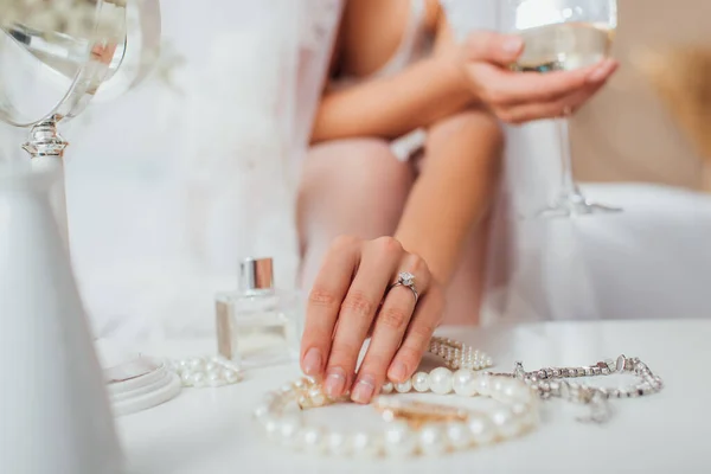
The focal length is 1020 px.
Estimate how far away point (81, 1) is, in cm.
64.5
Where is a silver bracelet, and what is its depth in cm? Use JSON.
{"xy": [590, 392], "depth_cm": 61.4}
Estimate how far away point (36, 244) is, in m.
0.497
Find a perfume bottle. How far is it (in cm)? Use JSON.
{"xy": [258, 319], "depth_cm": 78.9}
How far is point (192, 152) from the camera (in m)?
1.141
